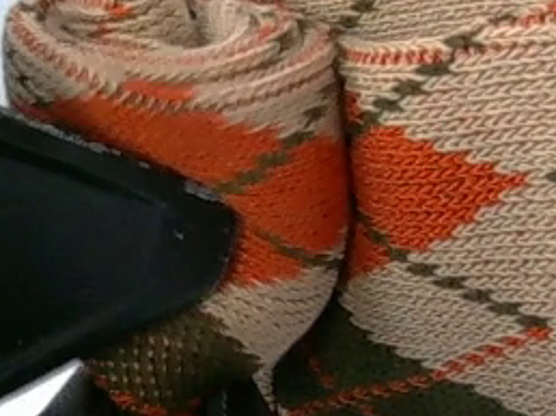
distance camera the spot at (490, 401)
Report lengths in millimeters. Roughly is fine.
112

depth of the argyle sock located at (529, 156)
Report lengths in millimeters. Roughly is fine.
97

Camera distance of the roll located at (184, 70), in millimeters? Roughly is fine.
97

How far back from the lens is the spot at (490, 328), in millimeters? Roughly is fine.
108

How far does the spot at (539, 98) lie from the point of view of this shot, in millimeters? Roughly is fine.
94

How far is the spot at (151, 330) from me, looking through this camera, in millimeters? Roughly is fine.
110

